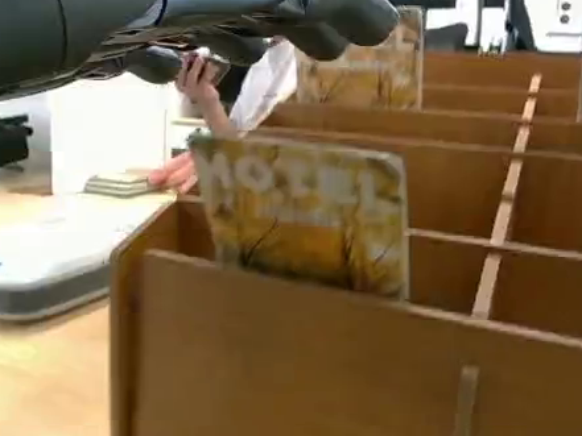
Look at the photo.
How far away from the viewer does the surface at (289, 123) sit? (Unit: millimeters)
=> Maybe 222 mm.
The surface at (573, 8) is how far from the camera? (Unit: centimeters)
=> 142.8 cm.
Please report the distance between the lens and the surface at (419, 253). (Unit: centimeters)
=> About 14.9 cm from the camera.
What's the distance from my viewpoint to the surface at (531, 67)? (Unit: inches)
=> Its depth is about 9.0 in.
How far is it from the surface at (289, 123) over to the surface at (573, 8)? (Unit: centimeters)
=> Roughly 146.4 cm in a straight line.
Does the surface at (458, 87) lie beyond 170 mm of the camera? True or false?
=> True
